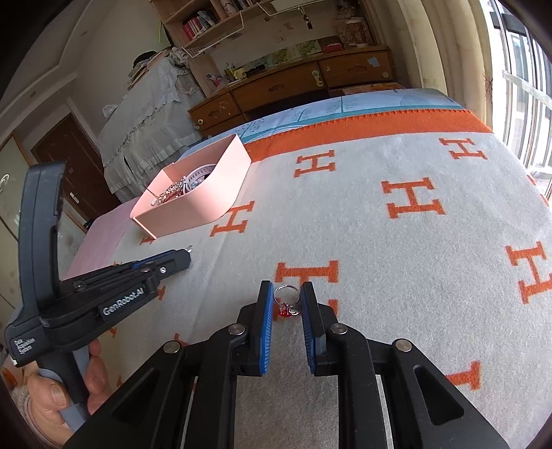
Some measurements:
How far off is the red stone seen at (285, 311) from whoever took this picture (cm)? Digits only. 12.8
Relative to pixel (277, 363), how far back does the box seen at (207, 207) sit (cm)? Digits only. 10.6
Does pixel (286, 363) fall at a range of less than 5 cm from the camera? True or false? false
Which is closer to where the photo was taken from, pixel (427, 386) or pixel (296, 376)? pixel (427, 386)
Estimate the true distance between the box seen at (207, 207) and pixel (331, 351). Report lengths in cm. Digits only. 19.4
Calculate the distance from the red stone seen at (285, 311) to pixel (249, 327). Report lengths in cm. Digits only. 4.7
